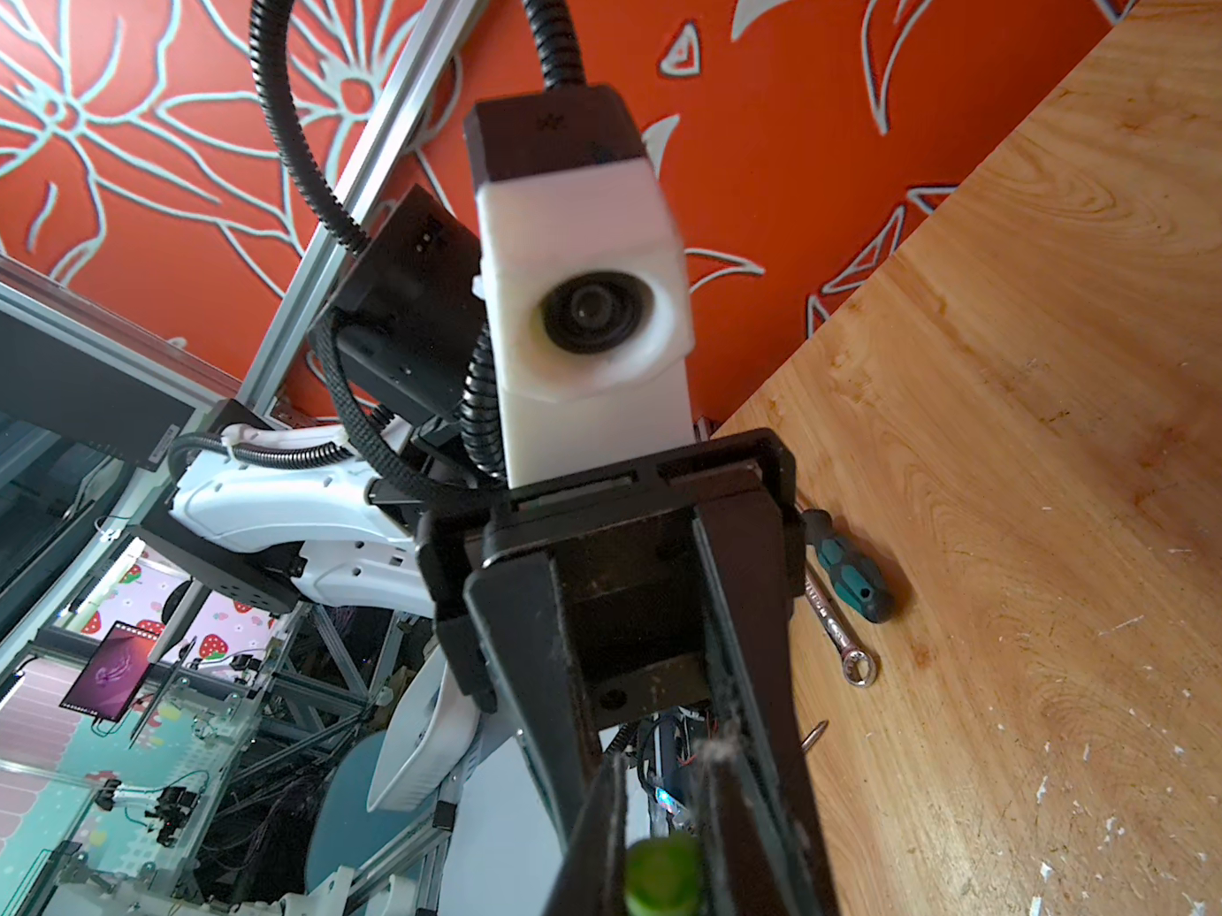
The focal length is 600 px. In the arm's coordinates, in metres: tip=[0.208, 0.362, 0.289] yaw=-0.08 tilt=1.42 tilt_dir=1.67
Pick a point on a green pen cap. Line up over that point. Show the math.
Green pen cap: pixel (662, 897)
Going straight down, the gripper lands at: (777, 840)
Gap right in the image: about 0.009 m, after correcting for the viewing angle (in raw pixels, the point is left of the landing spot)
Gap up in the image: about -0.016 m
Image right, in the arm's axes = (cos(yaw), sin(yaw)) = (cos(-0.08), sin(-0.08)) = (0.997, -0.080)
Image up, in the arm's axes = (-sin(yaw), cos(yaw)) = (0.080, 0.997)
Move = gap right * image right + gap up * image up = 0.009 * (0.997, -0.080) + (-0.016) * (0.080, 0.997) = (0.008, -0.017) m
Target = tip + move = (0.208, 0.362) + (0.008, -0.017) = (0.216, 0.345) m
Length of the move = sqrt(0.008^2 + (-0.017)^2) = 0.019 m
Already lined up (within 0.02 m)? 0.019 < 0.02, so yes
